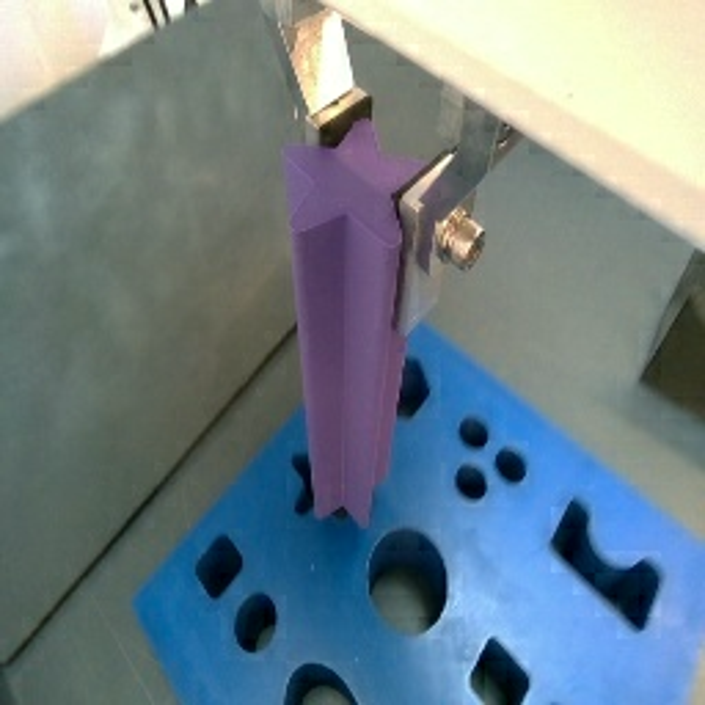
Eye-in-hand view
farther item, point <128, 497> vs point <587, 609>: Point <128, 497>
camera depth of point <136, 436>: 12 in
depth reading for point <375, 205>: 5 in
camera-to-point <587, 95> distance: 3 in
